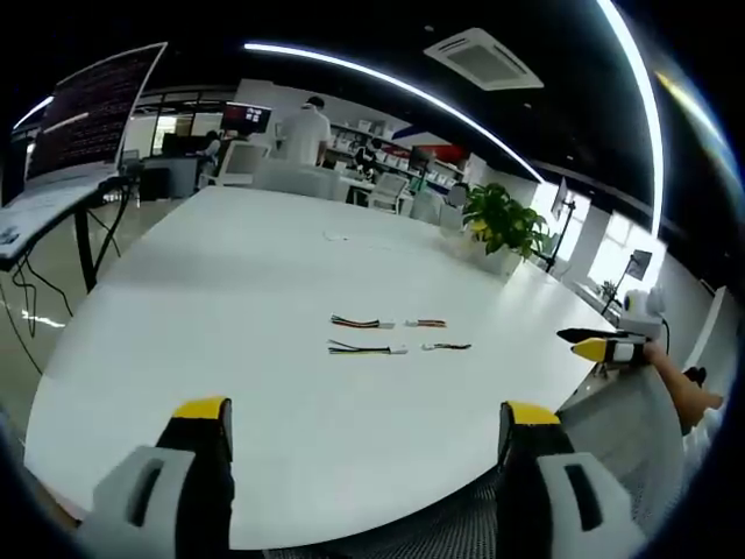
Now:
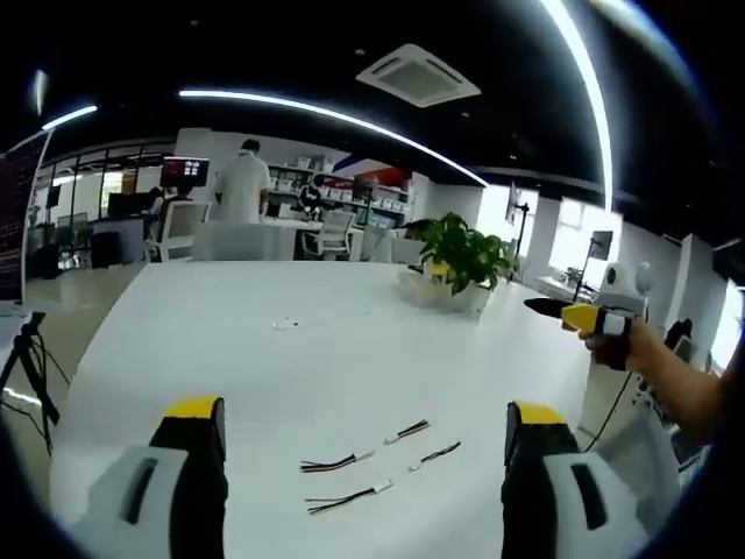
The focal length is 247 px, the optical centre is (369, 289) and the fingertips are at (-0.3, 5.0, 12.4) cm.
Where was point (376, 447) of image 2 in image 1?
[397, 323]
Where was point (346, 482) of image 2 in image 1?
[366, 339]
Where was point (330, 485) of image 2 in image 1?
[352, 336]
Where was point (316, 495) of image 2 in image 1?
[338, 340]
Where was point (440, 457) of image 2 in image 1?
[451, 349]
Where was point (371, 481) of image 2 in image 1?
[388, 344]
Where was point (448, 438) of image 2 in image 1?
[461, 340]
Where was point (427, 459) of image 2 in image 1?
[440, 346]
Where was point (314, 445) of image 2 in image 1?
[346, 309]
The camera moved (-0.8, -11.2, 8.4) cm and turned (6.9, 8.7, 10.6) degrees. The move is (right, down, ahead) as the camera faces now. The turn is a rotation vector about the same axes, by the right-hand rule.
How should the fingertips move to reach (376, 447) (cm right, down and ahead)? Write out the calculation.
Same point in image 1: (397, 323)
Lens distortion: too large to triangulate
Depth: about 27.3 cm
Right of the camera: about 0.9 cm
Down from the camera: about 20.4 cm
From the fingertips = (right, down, depth) - fingertips = (0.9, 20.4, 27.3) - (-0.3, 5.0, 12.4) = (1.2, 15.4, 14.9) cm
Between the fingers? no
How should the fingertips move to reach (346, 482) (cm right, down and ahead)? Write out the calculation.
Same point in image 1: (366, 339)
Lens distortion: too large to triangulate
Depth: about 21.4 cm
Right of the camera: about -2.6 cm
Down from the camera: about 21.8 cm
From the fingertips = (right, down, depth) - fingertips = (-2.6, 21.8, 21.4) - (-0.3, 5.0, 12.4) = (-2.3, 16.8, 9.0) cm
Between the fingers? no
